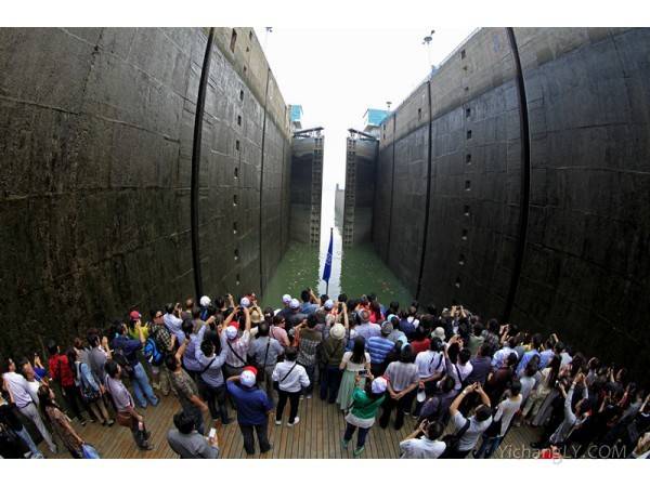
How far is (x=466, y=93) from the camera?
12516 mm

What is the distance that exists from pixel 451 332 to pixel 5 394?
6495mm

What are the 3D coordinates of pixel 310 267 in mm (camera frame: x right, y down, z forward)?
(-990, 1650, 23328)

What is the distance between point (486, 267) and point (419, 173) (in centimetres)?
812

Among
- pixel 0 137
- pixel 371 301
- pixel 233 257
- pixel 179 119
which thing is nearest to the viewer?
pixel 0 137

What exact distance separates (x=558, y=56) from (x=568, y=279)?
5043 mm

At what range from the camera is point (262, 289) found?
17.1m

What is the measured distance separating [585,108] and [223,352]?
8.19 m

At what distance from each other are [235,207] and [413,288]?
31.6 ft

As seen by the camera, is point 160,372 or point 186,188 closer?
point 160,372

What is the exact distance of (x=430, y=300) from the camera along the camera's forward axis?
583 inches

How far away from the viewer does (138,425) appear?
4328mm

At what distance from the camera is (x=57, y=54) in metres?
4.61

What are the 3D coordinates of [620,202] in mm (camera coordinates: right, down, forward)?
(5270, -725, 6152)

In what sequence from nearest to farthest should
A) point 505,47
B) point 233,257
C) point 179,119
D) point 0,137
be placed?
point 0,137
point 179,119
point 505,47
point 233,257

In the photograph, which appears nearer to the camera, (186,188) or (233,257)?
(186,188)

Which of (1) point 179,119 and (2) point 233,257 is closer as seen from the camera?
(1) point 179,119

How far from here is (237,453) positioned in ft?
14.8

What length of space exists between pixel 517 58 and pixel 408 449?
10.3m

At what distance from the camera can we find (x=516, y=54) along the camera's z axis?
9.48 metres

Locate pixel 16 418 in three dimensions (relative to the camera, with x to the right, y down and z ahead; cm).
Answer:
(-339, 192, 379)

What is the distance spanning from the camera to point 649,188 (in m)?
5.57

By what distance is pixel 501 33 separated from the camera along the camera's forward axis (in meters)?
10.1
